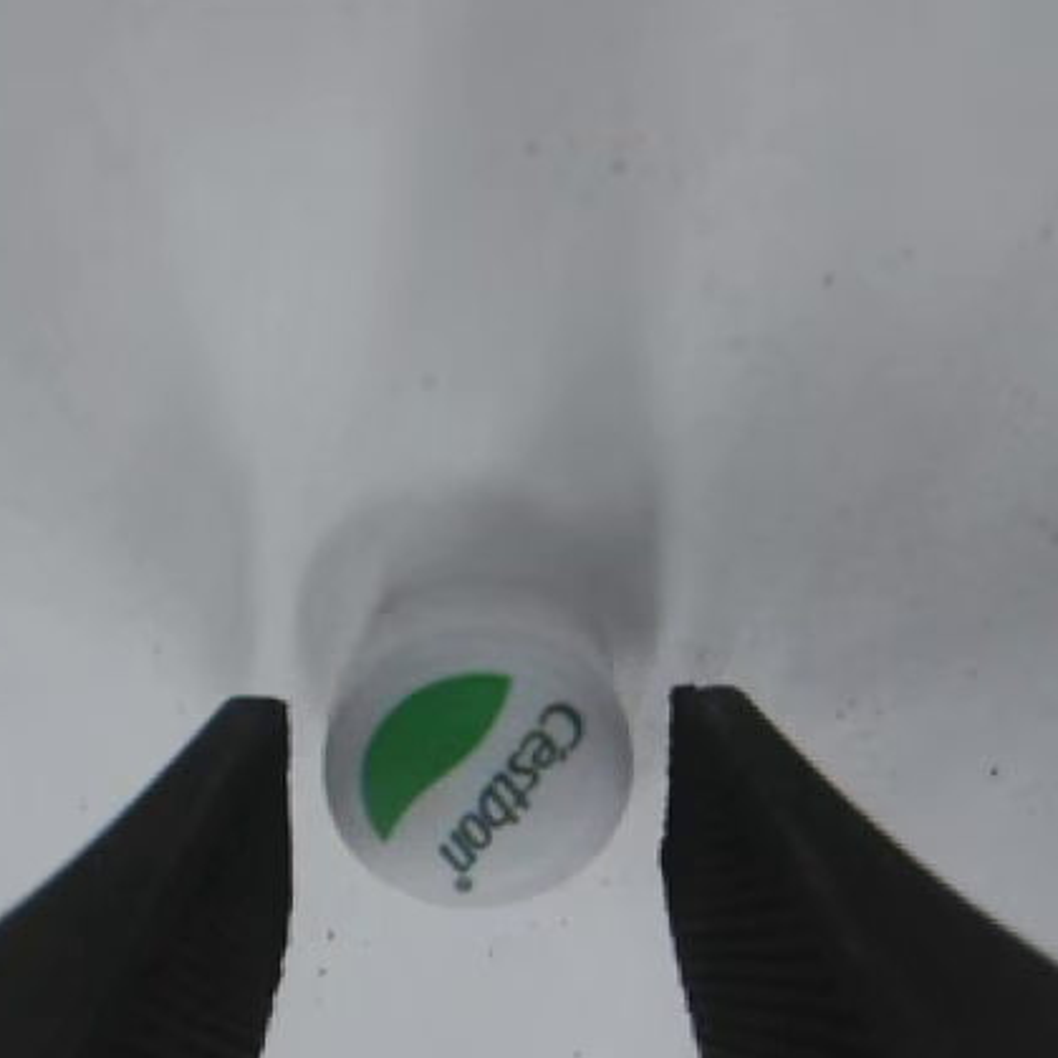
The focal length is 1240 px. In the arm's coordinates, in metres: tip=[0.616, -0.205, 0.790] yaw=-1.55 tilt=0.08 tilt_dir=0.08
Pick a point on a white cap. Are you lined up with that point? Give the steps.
White cap: at (478, 751)
Where the gripper would land: (486, 787)
Offset right in the picture: about 0.000 m
Offset up in the picture: about 0.007 m
Picture right, in the arm's axes = (cos(yaw), sin(yaw)) = (cos(-1.55), sin(-1.55)) = (0.021, -1.000)
Picture up, in the arm's axes = (-sin(yaw), cos(yaw)) = (1.000, 0.021)
Move = offset right * picture right + offset up * picture up = 0.000 * (0.021, -1.000) + 0.007 * (1.000, 0.021) = (0.007, 0.000) m
Target = tip + move = (0.616, -0.205) + (0.007, 0.000) = (0.623, -0.205) m
Distance to move = sqrt(0.007^2 + 0.000^2) = 0.007 m
Lined up (within 0.02 m)? 0.007 < 0.02, so yes
